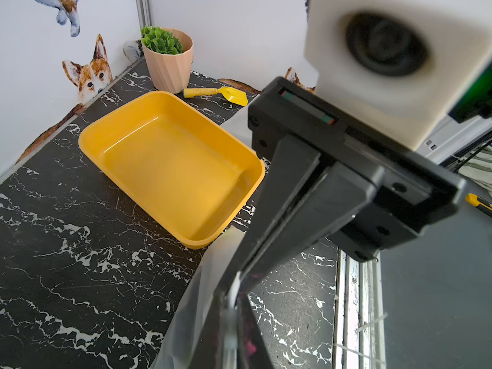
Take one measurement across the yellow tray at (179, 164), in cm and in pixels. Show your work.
Real span: about 34.5 cm
Opposite edges: (116, 109), (236, 213)
Span in the image = sqrt((236 - 116)^2 + (213 - 109)^2) = 159 px
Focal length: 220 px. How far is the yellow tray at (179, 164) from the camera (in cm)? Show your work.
Distance from the camera = focal length * real span / span in the image = 220 * 34.5 / 159 = 47.7 cm
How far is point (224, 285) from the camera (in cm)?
9.4
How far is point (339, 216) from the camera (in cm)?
8.9
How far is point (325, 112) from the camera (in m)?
0.108
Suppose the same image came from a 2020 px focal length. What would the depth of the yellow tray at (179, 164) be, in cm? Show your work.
Distance from the camera = focal length * real span / span in the image = 2020 * 34.5 / 159 = 438.3 cm
